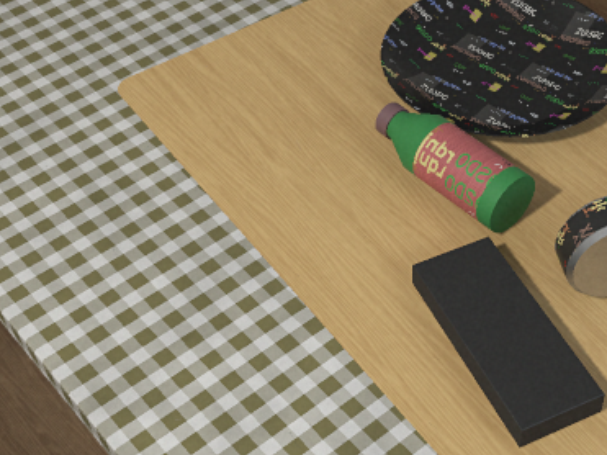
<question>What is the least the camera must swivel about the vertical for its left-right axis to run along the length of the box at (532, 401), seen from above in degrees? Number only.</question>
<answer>67</answer>
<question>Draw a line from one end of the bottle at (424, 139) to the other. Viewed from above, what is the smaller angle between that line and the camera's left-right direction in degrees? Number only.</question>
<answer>50</answer>
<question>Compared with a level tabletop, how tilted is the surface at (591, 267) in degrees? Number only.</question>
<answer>90</answer>
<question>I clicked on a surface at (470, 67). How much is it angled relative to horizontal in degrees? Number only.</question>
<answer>0</answer>
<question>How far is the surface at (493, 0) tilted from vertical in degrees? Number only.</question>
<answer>60</answer>
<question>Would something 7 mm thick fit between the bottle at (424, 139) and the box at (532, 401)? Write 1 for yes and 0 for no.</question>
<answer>1</answer>
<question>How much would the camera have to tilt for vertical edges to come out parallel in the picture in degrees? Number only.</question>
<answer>47</answer>
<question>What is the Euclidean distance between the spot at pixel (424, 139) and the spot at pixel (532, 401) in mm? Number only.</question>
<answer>250</answer>
